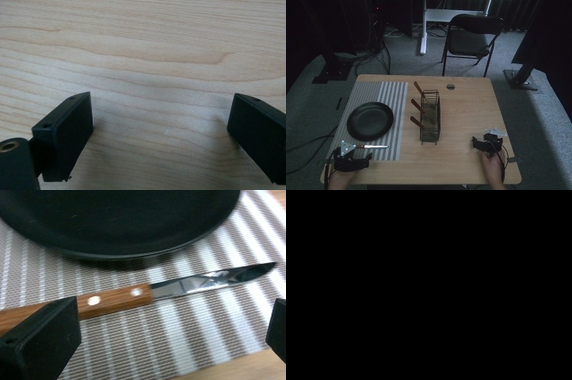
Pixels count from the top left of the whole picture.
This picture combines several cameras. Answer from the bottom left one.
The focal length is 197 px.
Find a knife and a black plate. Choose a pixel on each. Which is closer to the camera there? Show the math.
Knife: at (131, 295), depth ≈ 12.7 cm
Black plate: at (113, 217), depth ≈ 16.8 cm
Compare the depths: 12.7 < 16.8
Closer: knife
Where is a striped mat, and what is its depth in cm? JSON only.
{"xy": [153, 338], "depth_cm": 12.5}
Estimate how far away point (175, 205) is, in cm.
17.8
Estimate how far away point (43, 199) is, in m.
0.17
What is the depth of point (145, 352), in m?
0.12
